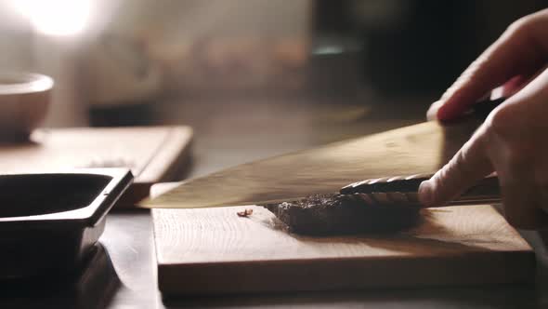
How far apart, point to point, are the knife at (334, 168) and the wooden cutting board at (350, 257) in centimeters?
7.4 cm
